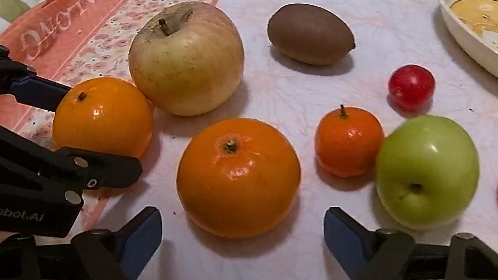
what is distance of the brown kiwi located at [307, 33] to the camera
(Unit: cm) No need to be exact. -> 24 cm
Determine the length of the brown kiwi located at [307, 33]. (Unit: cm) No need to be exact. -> 6 cm
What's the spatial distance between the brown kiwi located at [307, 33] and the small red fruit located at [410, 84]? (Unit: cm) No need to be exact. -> 8 cm
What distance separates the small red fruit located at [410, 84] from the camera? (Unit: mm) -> 205 mm
